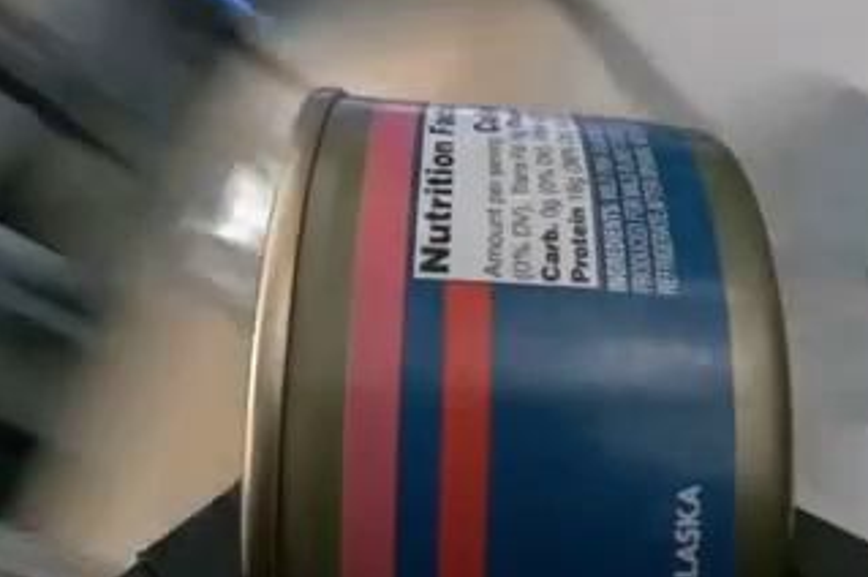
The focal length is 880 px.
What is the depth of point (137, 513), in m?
0.41
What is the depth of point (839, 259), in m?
0.36
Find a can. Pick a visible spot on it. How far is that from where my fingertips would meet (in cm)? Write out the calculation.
Where the fingertips would meet: at (476, 495), depth ≈ 11.0 cm
Can: at (515, 483), depth ≈ 7.2 cm
Ahead = object depth − fingertip depth = 7.2 − 11.0 = -3.8 cm
Right of the fingertips ≈ 0.0 cm
Down from the fingertips ≈ -0.7 cm
Distance = √(ahead² + right² + down²) = √((-3.8)² + 0.0² + (-0.7)²) = 3.9 cm
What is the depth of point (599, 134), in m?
0.09
